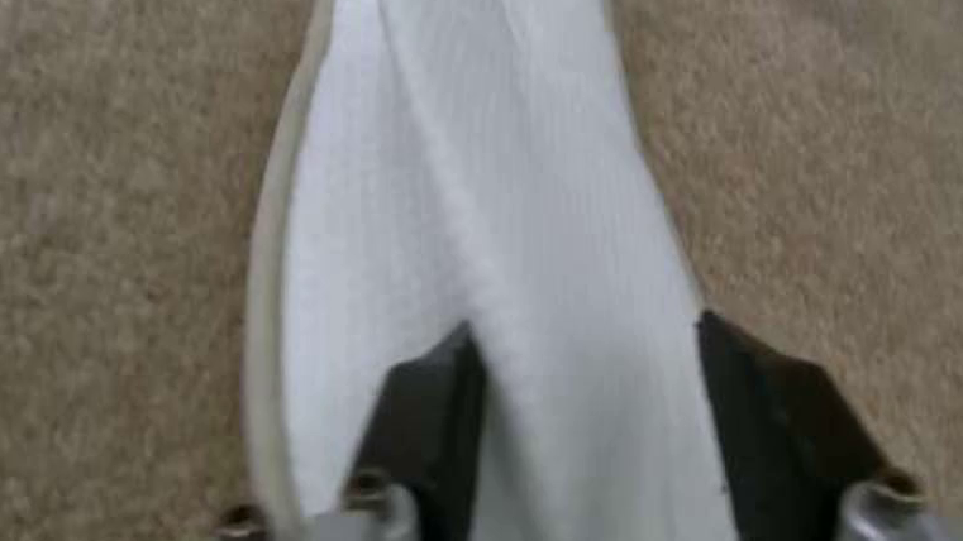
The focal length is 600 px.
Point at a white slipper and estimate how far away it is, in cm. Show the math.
Pixel: (392, 161)
Edge pixels: (245, 387), (700, 301)
Size in pixels = sqrt((700 - 245)^2 + (387 - 301)^2) = 463 px
True size ≈ 11.5 cm
Distance = focal length * true size / size in pixels = 600 * 11.5 / 463 = 14.9 cm
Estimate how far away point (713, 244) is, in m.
0.183
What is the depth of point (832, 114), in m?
0.251
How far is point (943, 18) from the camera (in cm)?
35.9
